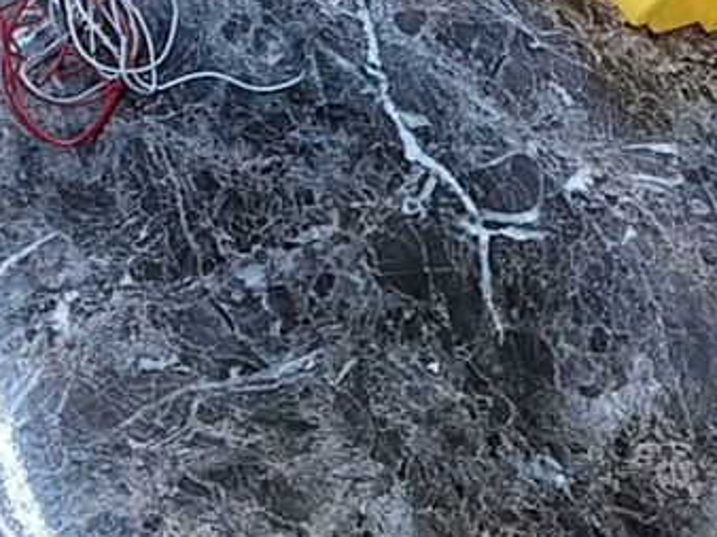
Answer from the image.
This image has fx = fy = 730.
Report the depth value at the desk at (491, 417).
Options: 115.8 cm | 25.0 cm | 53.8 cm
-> 25.0 cm
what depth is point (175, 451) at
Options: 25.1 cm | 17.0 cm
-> 25.1 cm
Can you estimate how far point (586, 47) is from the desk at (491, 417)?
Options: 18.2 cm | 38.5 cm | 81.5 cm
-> 18.2 cm
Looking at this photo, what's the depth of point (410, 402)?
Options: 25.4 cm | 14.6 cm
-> 25.4 cm
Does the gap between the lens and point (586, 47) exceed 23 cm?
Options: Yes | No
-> Yes
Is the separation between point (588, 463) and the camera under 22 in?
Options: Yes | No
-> Yes
